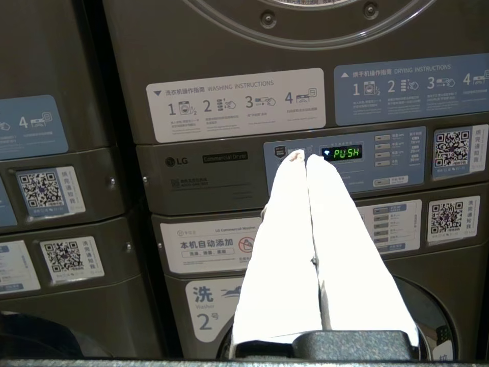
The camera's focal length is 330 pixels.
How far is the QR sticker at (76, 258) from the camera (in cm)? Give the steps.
True size: about 9.3 cm
Edge pixels: (47, 262), (98, 256)
Apparent size = sqrt((98 - 47)^2 + (262 - 256)^2) = 51 px
Distance from the camera = focal length * true size / apparent size = 330 * 9.3 / 51 = 60.2 cm
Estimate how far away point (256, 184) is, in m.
0.574
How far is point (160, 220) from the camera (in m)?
0.604
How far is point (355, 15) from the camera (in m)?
0.528
